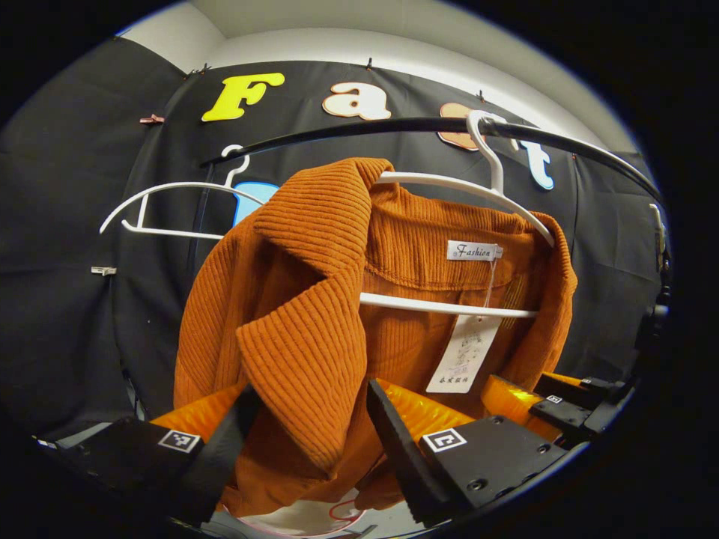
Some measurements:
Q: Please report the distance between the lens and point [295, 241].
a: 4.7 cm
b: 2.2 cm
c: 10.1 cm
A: c
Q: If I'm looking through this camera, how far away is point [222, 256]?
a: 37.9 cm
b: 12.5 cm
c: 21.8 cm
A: b
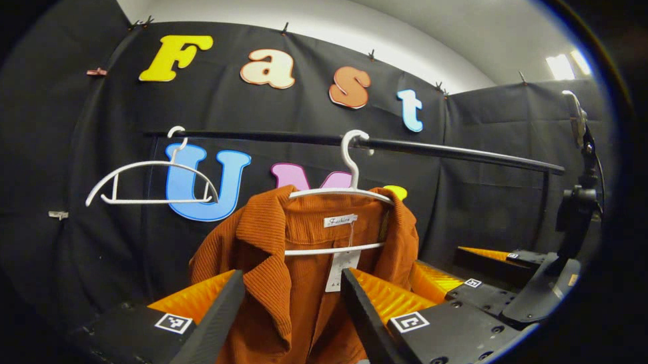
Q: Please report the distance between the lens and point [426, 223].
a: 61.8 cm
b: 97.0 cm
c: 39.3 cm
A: b
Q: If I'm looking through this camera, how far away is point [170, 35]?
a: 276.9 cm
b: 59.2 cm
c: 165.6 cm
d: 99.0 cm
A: b
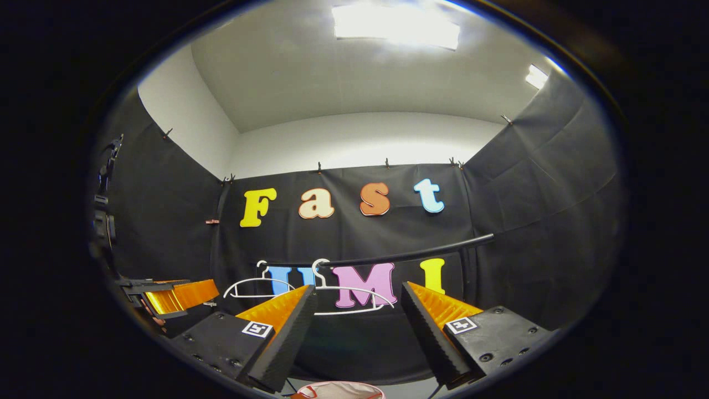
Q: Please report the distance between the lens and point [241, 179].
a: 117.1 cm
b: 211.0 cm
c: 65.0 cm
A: a
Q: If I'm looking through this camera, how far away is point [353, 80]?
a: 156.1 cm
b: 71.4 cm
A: a
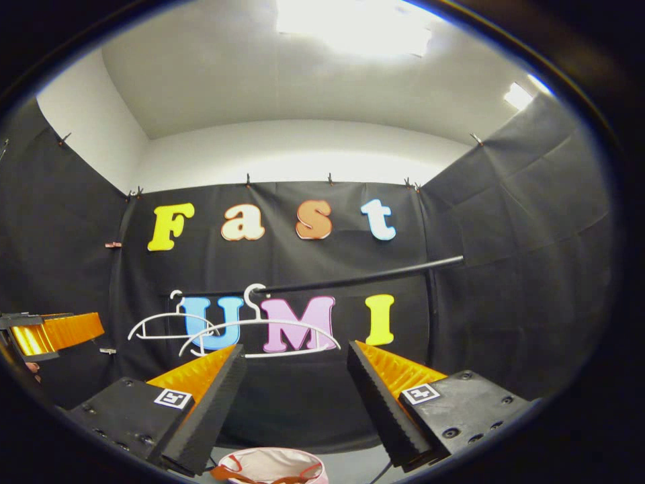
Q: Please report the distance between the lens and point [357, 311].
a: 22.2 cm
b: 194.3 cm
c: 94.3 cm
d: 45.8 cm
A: c
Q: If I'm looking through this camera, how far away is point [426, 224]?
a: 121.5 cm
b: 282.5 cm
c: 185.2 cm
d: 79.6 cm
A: a
